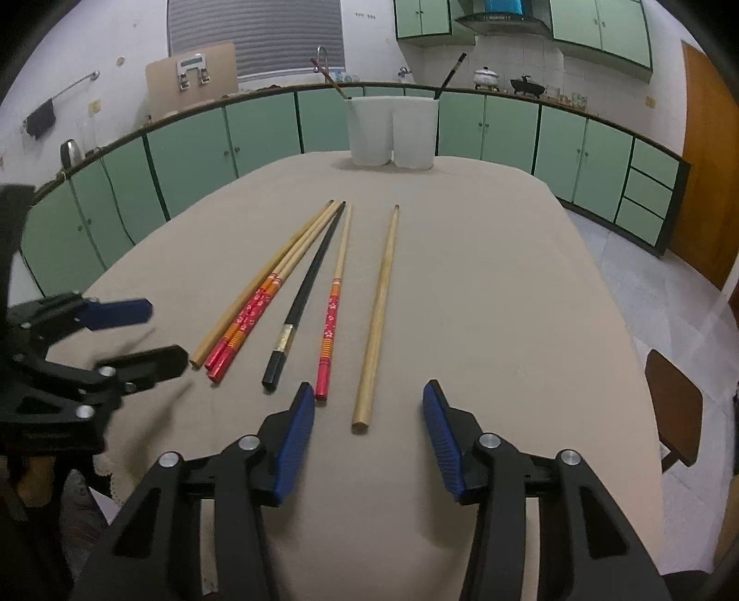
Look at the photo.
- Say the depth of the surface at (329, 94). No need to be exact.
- About 135 cm from the camera.
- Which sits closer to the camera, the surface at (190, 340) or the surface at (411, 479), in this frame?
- The surface at (411, 479), it seems.
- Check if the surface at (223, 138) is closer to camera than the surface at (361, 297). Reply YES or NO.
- NO
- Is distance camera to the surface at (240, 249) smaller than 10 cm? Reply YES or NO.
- NO
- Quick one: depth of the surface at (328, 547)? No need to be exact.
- The depth is 8 cm.
